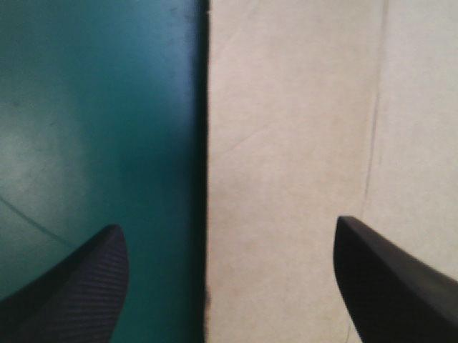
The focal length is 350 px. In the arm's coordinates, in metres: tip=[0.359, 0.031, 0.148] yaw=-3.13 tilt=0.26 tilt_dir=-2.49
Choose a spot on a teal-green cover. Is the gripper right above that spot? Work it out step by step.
Teal-green cover: at (104, 76)
Spot straight below the gripper: (198, 182)
Error right in the image ≈ -0.044 m
Error up in the image ≈ 0.059 m
Image right, in the arm's axes = (cos(yaw), sin(yaw)) = (cos(-3.13), sin(-3.13)) = (-1.000, -0.012)
Image up, in the arm's axes = (-sin(yaw), cos(yaw)) = (0.012, -1.000)
Move = error right × image right + error up × image up = -0.044 × (-1.000, -0.012) + 0.059 × (0.012, -1.000) = (0.045, -0.058) m
Goal = tip + move = (0.359, 0.031) + (0.045, -0.058) = (0.404, -0.027) m
Length of the move = √(0.045² + (-0.058)²) = 0.073 m
Lined up (within 0.02 m)? 0.073 ≥ 0.02, so no
